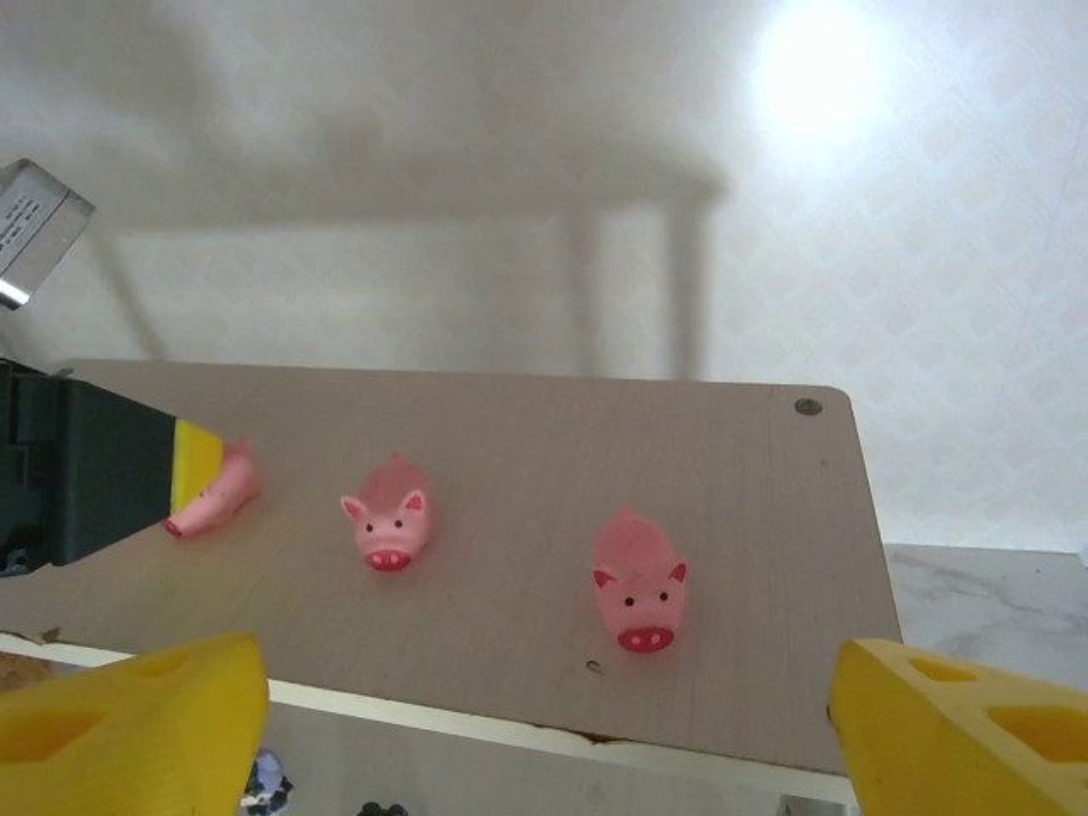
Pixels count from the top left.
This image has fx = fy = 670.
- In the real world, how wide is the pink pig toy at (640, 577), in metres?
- 0.030 m
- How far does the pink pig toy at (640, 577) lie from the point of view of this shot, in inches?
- 8.5 in
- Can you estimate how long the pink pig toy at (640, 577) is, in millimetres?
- 45 mm
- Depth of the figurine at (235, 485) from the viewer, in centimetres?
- 30.0 cm
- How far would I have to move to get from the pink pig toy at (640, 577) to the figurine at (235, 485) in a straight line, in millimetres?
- 190 mm
